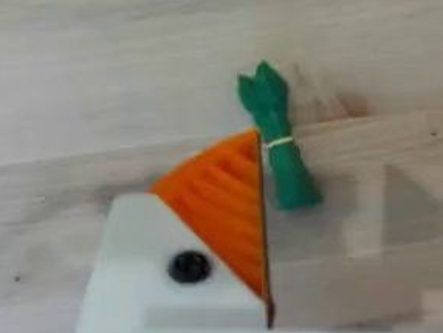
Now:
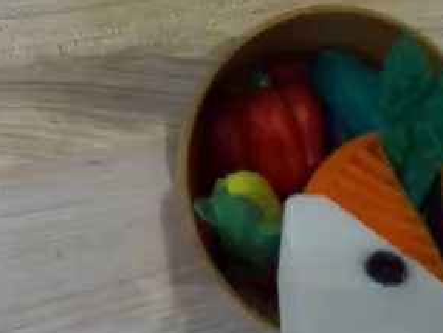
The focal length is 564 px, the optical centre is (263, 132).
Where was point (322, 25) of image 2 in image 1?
out of view
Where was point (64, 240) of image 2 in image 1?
out of view
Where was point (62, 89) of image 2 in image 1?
out of view
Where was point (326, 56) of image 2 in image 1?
out of view
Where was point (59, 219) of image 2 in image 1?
out of view
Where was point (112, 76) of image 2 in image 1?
out of view
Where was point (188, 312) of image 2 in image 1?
out of view
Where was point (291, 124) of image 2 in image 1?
out of view
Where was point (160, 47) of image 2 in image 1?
out of view
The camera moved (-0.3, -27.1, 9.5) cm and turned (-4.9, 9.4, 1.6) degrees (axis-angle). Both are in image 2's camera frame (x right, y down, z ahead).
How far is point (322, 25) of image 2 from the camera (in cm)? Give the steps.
In image 1: out of view, so can't triangulate
Depth by eye ~ 24.3 cm
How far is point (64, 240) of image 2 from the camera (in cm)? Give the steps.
In image 1: out of view, so can't triangulate
Depth by eye ~ 29.5 cm
